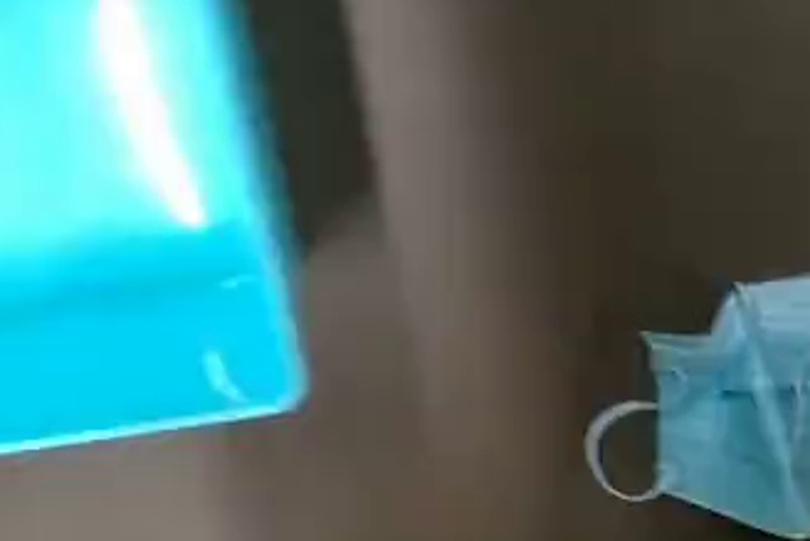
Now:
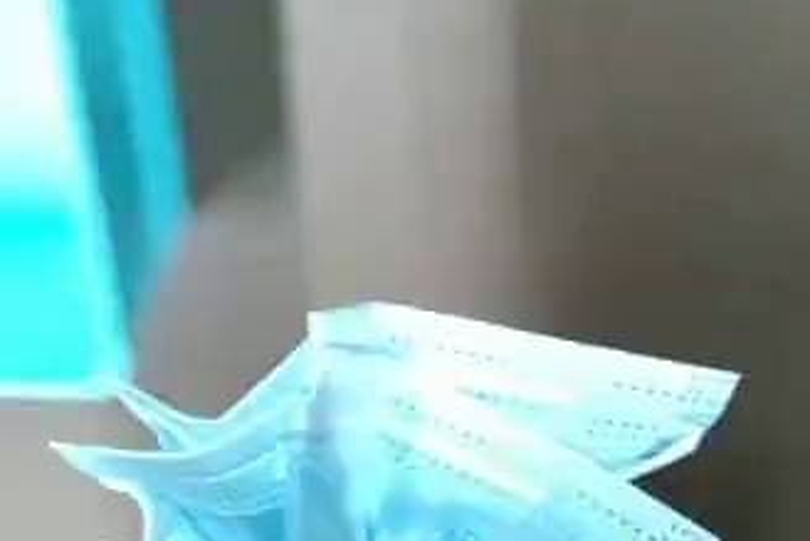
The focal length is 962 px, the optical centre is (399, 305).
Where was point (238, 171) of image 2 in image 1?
[335, 216]
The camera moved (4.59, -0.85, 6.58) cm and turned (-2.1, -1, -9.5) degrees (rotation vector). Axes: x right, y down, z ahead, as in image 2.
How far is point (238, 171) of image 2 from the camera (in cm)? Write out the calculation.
Match in image 1: (335, 216)
Lens distortion: small
Without the rotation = (335, 216) rotated by (2.1, 1, 9.5) degrees = (370, 173)
Parallax in x = 370 - 238 = 132 px
Pixels from centre = 370 - 399 = -29 px
Depth = (focal length * move right - pixels from centre * move ahead) / parallax = (962 * 4.59 - (-29) * 6.58) / 132 = (4415.58 - (-190.82)) / 132 = 4606.4 / 132 = 34.9 cm
